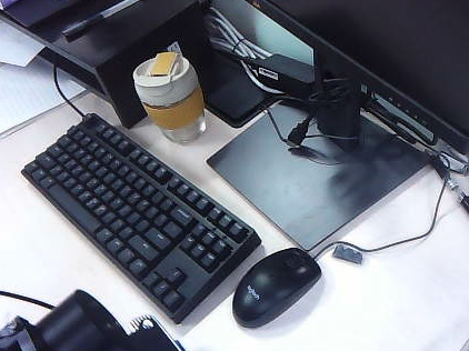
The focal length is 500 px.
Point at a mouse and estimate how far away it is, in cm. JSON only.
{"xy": [277, 287], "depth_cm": 55.8}
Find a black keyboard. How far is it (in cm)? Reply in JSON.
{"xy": [138, 211], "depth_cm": 64.9}
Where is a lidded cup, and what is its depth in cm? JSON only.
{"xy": [170, 98], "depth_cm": 69.0}
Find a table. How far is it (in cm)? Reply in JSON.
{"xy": [380, 349], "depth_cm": 53.0}
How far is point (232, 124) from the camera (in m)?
0.785
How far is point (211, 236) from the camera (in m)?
0.602
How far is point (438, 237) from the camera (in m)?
0.611
